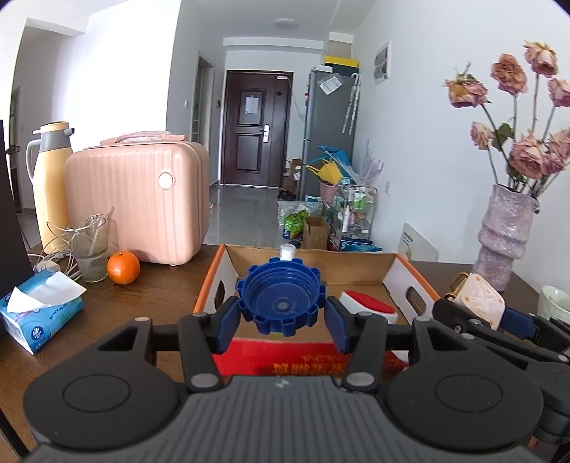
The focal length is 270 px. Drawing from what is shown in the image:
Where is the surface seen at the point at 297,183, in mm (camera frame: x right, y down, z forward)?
(198, -761, 3714)

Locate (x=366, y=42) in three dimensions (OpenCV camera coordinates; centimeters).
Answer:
(89.2, -209.2, 219.5)

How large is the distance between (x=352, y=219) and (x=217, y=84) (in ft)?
10.811

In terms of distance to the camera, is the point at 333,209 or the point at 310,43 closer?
the point at 333,209

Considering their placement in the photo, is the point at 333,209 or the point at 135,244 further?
the point at 333,209

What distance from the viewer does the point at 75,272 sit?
41.6cm

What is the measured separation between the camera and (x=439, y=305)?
0.159m

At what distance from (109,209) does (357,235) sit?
6.218 ft

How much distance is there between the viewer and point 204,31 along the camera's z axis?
267.0 cm

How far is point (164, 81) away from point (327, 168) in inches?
74.85

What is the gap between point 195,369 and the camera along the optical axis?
64 mm

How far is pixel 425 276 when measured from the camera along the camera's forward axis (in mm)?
543

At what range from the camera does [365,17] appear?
2.157 metres

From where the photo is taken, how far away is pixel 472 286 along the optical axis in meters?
0.157

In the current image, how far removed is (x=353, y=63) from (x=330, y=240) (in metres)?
2.110

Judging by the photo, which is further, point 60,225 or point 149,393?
point 60,225

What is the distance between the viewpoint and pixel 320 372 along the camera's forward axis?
27.4cm

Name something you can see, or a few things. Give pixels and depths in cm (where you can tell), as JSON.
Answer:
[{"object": "adapter", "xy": [479, 297], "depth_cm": 15.1}, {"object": "open cardboard box", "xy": [310, 262]}, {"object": "small white-capped bottle", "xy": [287, 252]}, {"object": "pink suitcase", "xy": [139, 199], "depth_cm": 42.8}, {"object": "tissue pack", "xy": [39, 313]}, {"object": "yellow thermos", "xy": [52, 185]}]
